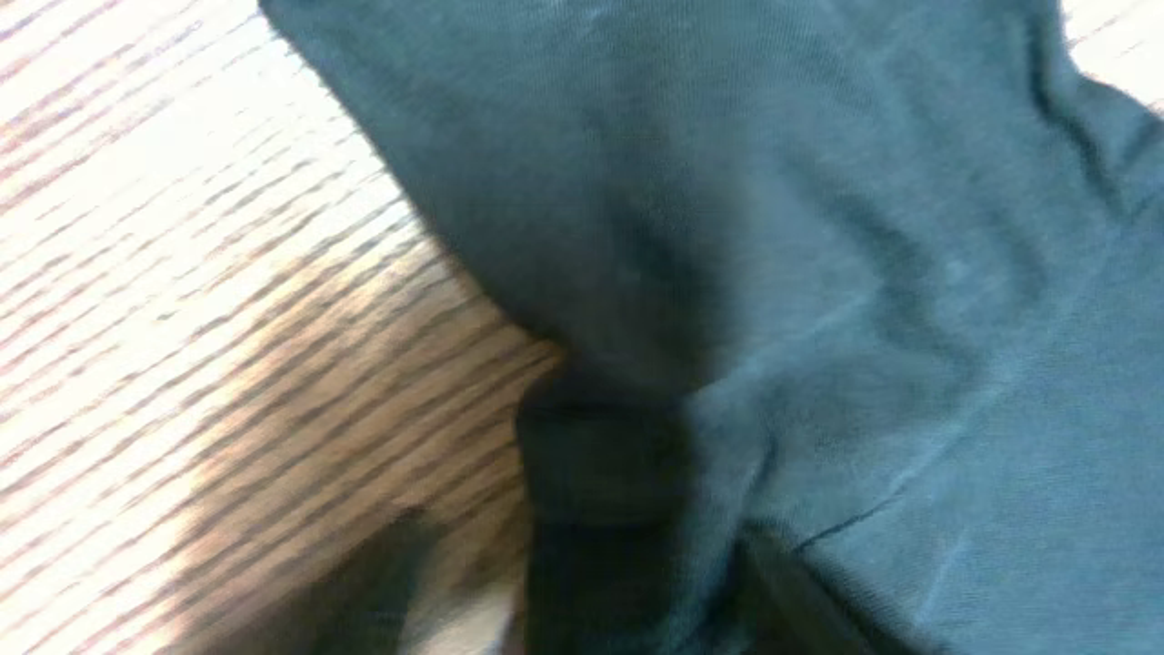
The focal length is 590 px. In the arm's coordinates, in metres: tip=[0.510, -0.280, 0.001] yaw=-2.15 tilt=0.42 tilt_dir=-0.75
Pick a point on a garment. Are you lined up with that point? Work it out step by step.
Garment: pixel (806, 201)
Going straight down, the gripper lands at: (577, 533)
Gap right in the picture ≈ 0.038 m
Gap up in the picture ≈ 0.056 m
Picture right, in the arm's axes = (cos(yaw), sin(yaw)) = (cos(-2.15), sin(-2.15)) = (-0.547, -0.837)
Picture up, in the arm's axes = (-sin(yaw), cos(yaw)) = (0.837, -0.547)
Move = gap right · picture right + gap up · picture up = 0.038 · (-0.547, -0.837) + 0.056 · (0.837, -0.547) = (0.026, -0.062) m
Goal = tip + move = (0.510, -0.280) + (0.026, -0.062) = (0.536, -0.342) m
Distance to move = √(0.026² + (-0.062)²) = 0.067 m
Lined up (within 0.02 m)? 0.067 ≥ 0.02, so no
